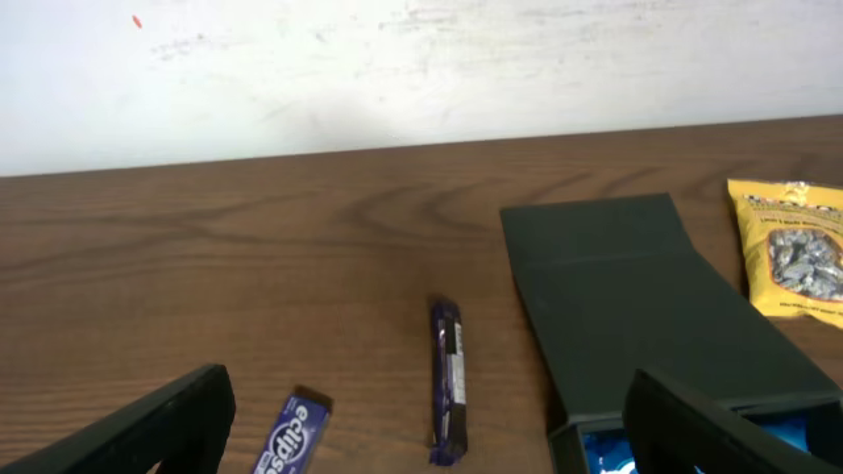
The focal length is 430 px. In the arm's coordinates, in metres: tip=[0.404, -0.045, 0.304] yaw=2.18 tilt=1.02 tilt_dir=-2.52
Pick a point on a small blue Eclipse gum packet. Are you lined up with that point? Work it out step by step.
Small blue Eclipse gum packet: at (303, 419)
Going straight down, the gripper lands: below the picture
Offset right in the picture ≈ -0.107 m
Offset up in the picture ≈ 0.041 m
Picture right, in the arm's axes = (cos(yaw), sin(yaw)) = (cos(2.18), sin(2.18)) = (-0.572, 0.820)
Picture up, in the arm's axes = (-sin(yaw), cos(yaw)) = (-0.820, -0.572)
Move = offset right × picture right + offset up × picture up = -0.107 × (-0.572, 0.820) + 0.041 × (-0.820, -0.572) = (0.028, -0.111) m
Goal = tip + move = (0.404, -0.045) + (0.028, -0.111) = (0.432, -0.156) m
Length of the move = √(0.028² + (-0.111)²) = 0.114 m
Lined up (within 0.02 m)? 0.114 ≥ 0.02, so no
